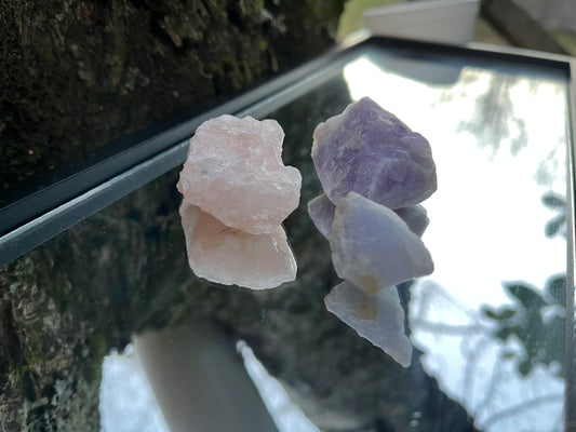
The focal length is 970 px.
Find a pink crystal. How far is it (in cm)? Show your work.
Location: (241, 174)
Opposite edges: (198, 127), (283, 219)
Apparent size = √((283 - 198)² + (219 - 127)²) = 125 px
Physical size ≈ 3.6 cm
Distance from the camera = focal length × physical size / apparent size = 970 × 3.6 / 125 = 27.9 cm
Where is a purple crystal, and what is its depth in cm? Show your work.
Location: (373, 157)
Opposite edges: (315, 133), (436, 184)
Apparent size = √((436 - 315)² + (184 - 133)²) = 131 px
Physical size ≈ 3.8 cm
Distance from the camera = focal length × physical size / apparent size = 970 × 3.8 / 131 = 28.1 cm
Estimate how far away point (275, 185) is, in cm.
27.3
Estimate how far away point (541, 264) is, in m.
0.269
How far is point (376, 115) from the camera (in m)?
0.284
